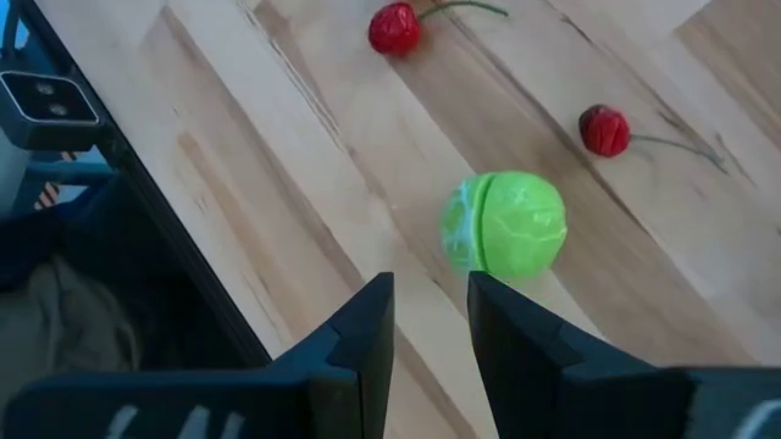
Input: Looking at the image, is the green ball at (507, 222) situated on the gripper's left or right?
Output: Right.
